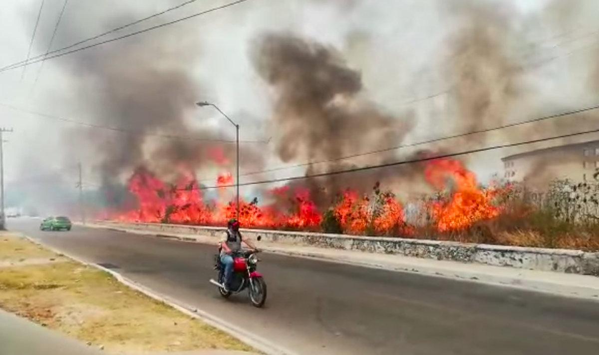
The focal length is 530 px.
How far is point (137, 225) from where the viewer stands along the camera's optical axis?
41781mm

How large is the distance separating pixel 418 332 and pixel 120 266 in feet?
34.5

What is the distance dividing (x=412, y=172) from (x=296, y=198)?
20.7 feet

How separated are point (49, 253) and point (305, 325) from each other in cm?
1422

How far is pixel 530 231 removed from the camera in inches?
543

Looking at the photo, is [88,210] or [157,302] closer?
[157,302]

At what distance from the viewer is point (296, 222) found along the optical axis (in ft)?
85.8

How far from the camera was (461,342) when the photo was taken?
5891 millimetres

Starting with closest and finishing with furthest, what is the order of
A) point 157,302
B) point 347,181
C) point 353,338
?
1. point 353,338
2. point 157,302
3. point 347,181

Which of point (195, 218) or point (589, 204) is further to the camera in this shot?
point (195, 218)

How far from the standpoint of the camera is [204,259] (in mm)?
16531

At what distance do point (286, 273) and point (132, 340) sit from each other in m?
7.39

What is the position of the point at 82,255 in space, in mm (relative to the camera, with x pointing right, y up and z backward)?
(-7332, -2643, -17922)

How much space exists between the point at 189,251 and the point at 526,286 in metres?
12.7

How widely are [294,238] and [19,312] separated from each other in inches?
579

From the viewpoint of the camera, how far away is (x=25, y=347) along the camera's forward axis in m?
5.07

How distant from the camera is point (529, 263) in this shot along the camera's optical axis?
1189 cm

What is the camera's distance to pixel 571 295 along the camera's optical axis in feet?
30.6

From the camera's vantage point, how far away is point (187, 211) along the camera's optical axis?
4084cm

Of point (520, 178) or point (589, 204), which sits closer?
point (589, 204)

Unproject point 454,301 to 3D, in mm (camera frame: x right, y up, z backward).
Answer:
(2514, -2016, -8617)

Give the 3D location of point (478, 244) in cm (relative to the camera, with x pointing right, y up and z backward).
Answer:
(450, -169, -1333)

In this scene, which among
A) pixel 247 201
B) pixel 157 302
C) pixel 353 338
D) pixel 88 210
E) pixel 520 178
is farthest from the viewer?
pixel 88 210
